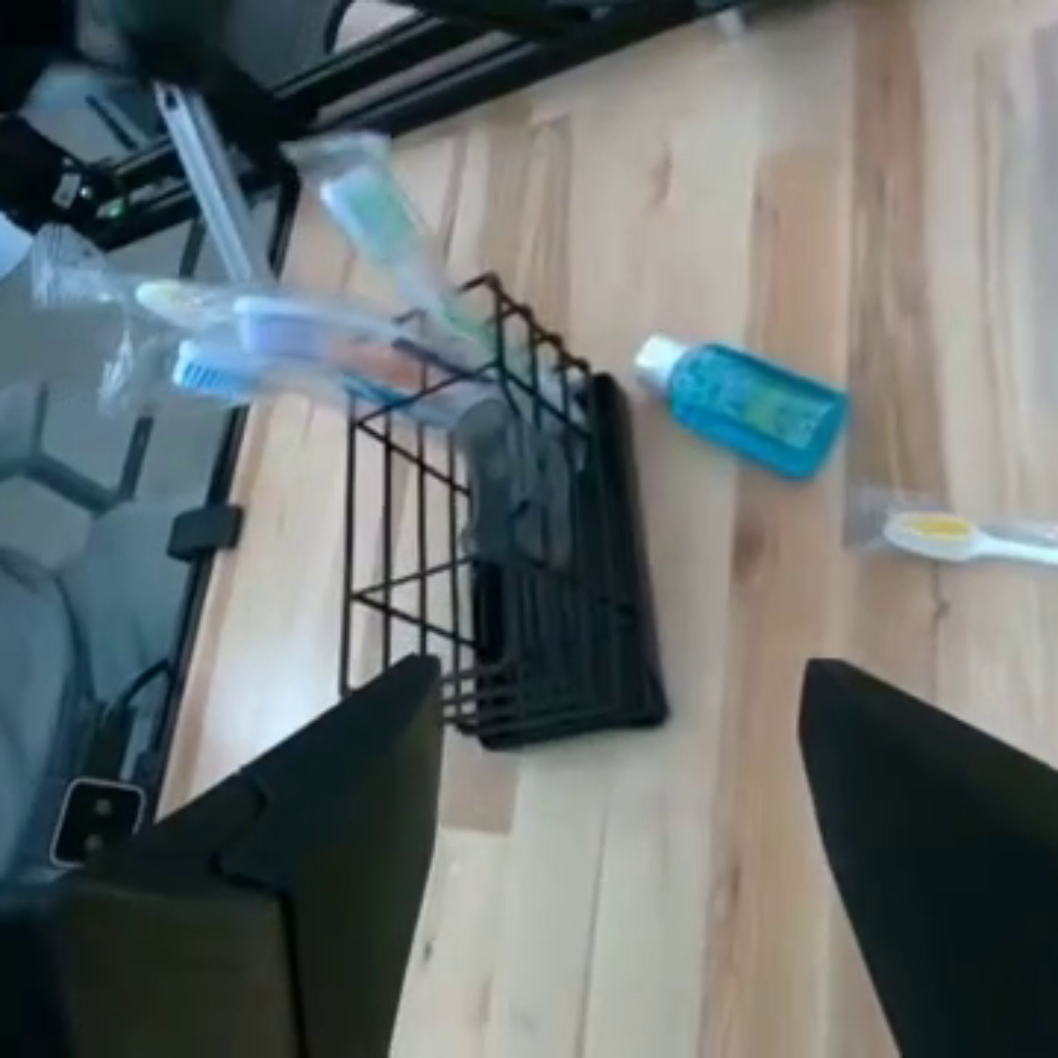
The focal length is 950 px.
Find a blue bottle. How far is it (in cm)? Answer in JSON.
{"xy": [771, 412], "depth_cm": 36.4}
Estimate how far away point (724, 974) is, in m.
0.325
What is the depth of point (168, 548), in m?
0.570
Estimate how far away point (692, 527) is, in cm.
38.8
